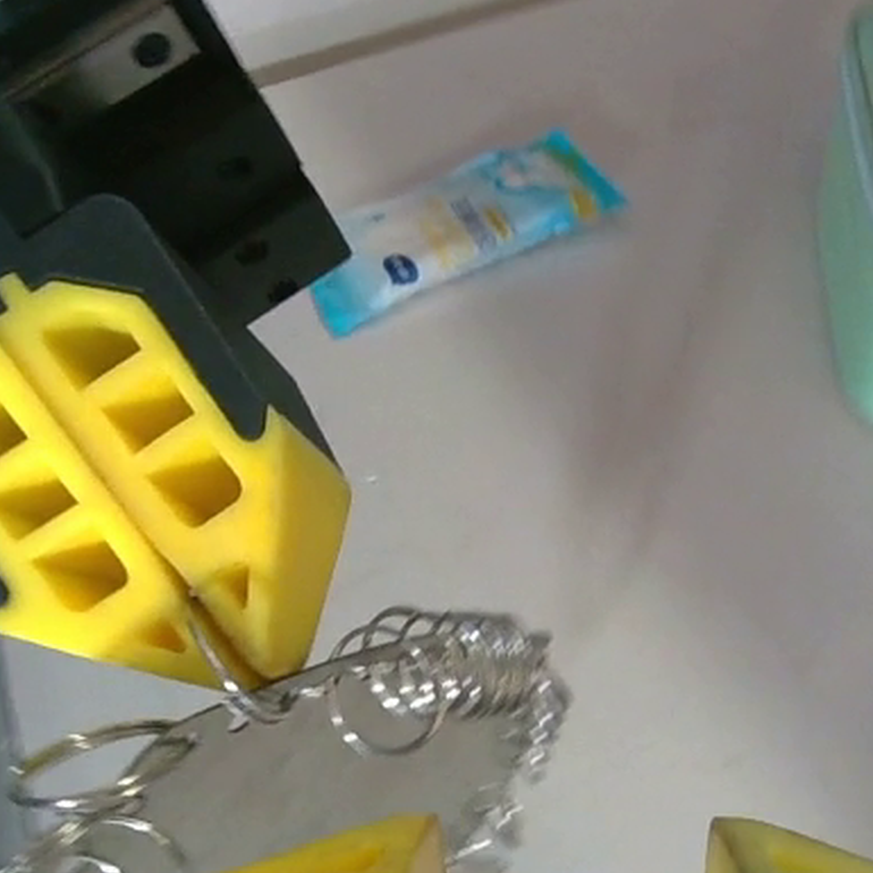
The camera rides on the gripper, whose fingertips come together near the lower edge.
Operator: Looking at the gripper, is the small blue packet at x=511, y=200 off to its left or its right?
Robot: left
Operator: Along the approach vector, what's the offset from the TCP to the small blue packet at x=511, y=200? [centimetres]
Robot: 44.7
